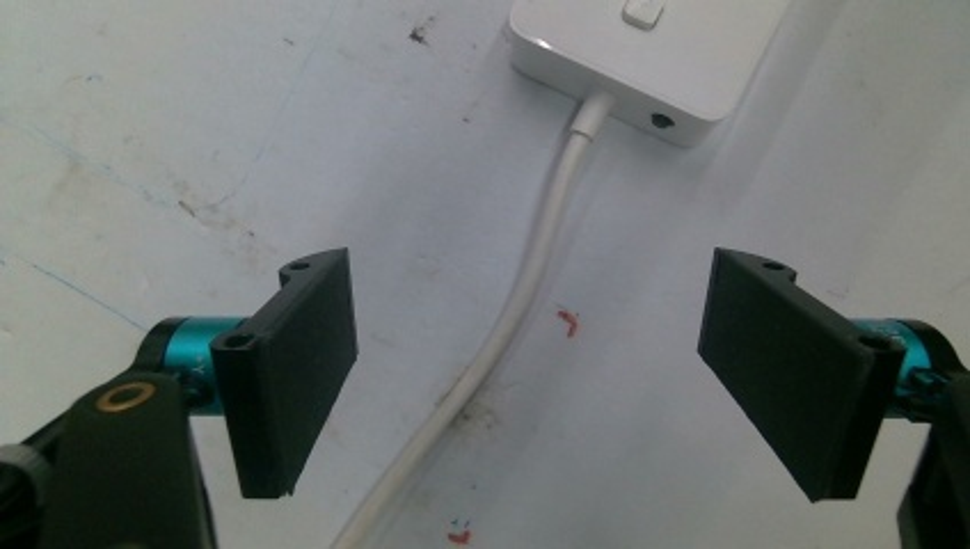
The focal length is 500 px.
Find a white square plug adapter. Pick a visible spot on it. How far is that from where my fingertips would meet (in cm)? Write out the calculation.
Where the fingertips would meet: at (527, 307), depth ≈ 11.4 cm
White square plug adapter: at (664, 51), depth ≈ 17.1 cm
Forward = object depth - fingertip depth = 17.1 - 11.4 = 5.7 cm
Right of the fingertips ≈ 5.2 cm
Down from the fingertips ≈ -8.5 cm
Distance = sqrt(forward^2 + right^2 + down^2) = sqrt(5.7^2 + 5.2^2 + (-8.5)^2) = 11.5 cm
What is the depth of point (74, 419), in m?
0.061
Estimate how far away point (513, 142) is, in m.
0.204
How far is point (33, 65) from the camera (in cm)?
23.1
